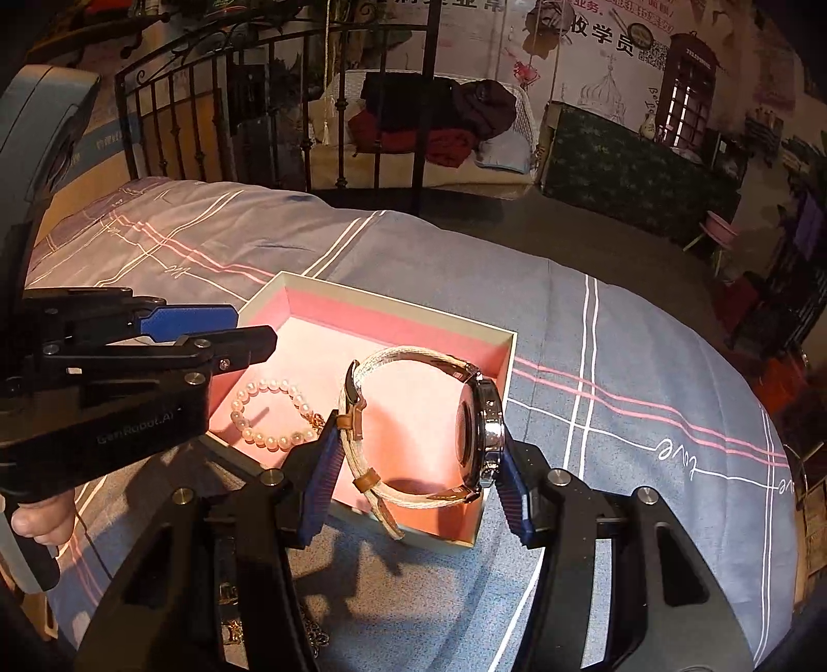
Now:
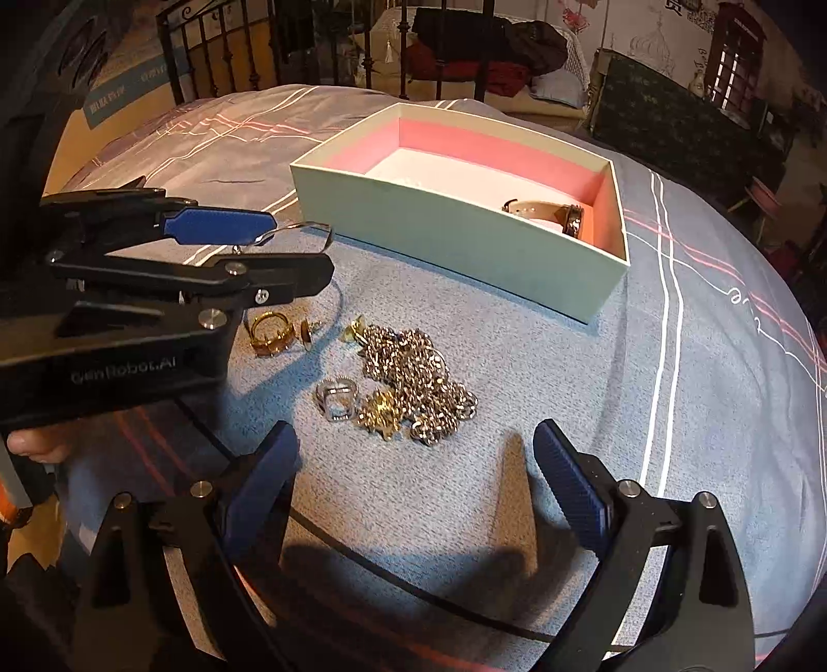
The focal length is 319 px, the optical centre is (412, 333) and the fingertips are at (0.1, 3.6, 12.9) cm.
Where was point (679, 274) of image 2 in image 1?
[592, 452]
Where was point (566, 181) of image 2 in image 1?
[464, 358]
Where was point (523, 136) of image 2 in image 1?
[415, 312]
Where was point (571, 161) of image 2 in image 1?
[468, 336]
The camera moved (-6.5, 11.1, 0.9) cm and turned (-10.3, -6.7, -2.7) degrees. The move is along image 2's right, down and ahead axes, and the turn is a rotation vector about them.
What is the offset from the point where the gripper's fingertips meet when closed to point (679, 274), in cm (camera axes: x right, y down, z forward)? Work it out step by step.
Match in image 1: (592, 452)
Lens distortion: too large to triangulate
Estimated depth ≈ 19.3 cm
Right of the camera ≈ 22.4 cm
Down from the camera ≈ -4.9 cm
Offset = (right, down, depth) - fingertips = (22.4, -4.9, 19.3) - (0.1, 3.6, 12.9) = (22.3, -8.5, 6.4) cm
Would closing now pinch that exact spot? no
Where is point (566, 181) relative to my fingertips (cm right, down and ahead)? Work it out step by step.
Match in image 1: (464, 358)
Lens distortion: too large to triangulate
Estimated depth ≈ 23.4 cm
Right of the camera ≈ 13.5 cm
Down from the camera ≈ -13.5 cm
Offset = (right, down, depth) - fingertips = (13.5, -13.5, 23.4) - (0.1, 3.6, 12.9) = (13.4, -17.1, 10.5) cm
Would closing now pinch that exact spot? no
